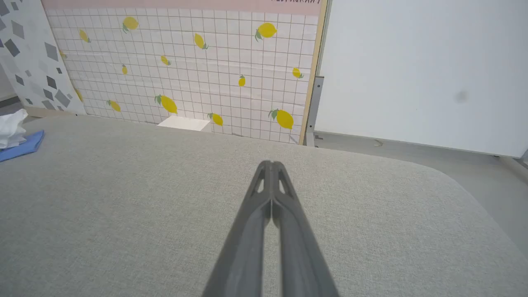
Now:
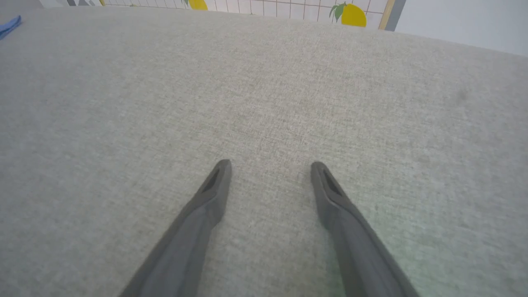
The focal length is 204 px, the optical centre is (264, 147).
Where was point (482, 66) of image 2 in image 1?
[326, 167]
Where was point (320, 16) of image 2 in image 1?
[262, 117]
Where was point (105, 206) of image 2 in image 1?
[155, 248]
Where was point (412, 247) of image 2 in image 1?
[274, 248]
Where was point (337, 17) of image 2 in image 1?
[274, 117]
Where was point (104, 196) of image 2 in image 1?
[153, 244]
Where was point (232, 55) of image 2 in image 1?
[205, 169]
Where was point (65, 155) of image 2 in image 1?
[127, 228]
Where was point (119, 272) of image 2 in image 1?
[167, 270]
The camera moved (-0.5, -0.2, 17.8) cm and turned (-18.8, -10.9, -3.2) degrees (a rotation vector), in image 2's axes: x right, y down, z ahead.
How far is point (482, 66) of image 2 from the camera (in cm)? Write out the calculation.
In image 1: (326, 167)
Lens distortion: too large to triangulate
Estimated depth ≈ 17.2 cm
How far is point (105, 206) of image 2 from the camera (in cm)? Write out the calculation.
In image 1: (155, 248)
Lens distortion: small
Corrected for the turn = (155, 248) rotated by (18.8, 10.9, 3.2) degrees = (205, 166)
Shift in x = 205 - 105 = 100 px
Pixels from centre = 205 - 264 = -59 px
Depth = (focal length · move right - pixels from centre · move ahead) / shift = (204 · (-0.5) - (-59) · 17.8) / 100 = (-102 - (-1050.2)) / 100 = 948.2 / 100 = 9.5 cm
